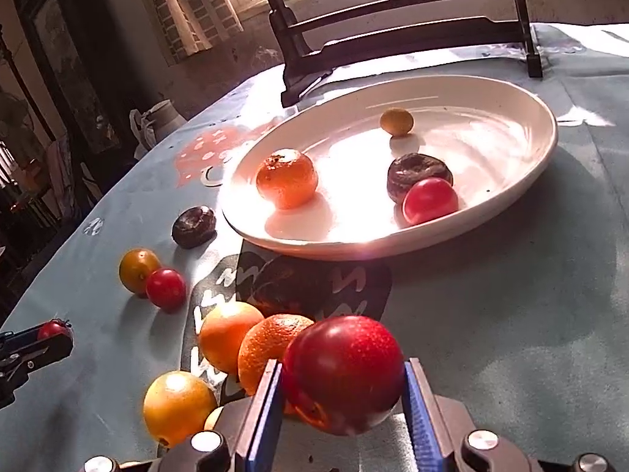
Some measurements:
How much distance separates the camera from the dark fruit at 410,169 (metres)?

0.226 m.

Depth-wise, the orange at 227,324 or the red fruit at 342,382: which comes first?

The red fruit.

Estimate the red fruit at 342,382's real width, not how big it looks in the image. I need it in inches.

1.4 in.

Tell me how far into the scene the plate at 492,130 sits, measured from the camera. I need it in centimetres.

27.4 cm.

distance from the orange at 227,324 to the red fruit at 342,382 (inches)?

4.0 in.

